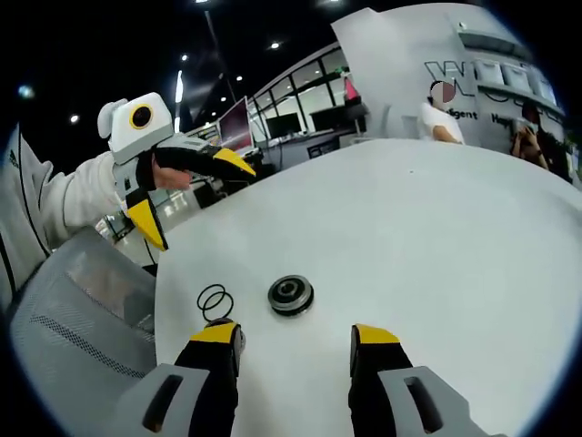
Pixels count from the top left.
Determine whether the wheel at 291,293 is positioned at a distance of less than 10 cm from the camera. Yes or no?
no

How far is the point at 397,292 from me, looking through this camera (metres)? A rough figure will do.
Its depth is about 0.15 m.

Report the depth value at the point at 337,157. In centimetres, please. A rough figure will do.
Close to 70 cm.

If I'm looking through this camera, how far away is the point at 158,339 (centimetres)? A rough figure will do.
About 17 cm from the camera.

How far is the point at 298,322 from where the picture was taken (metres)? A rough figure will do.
Around 0.16 m.

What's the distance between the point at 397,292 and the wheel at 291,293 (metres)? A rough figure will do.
About 0.10 m.

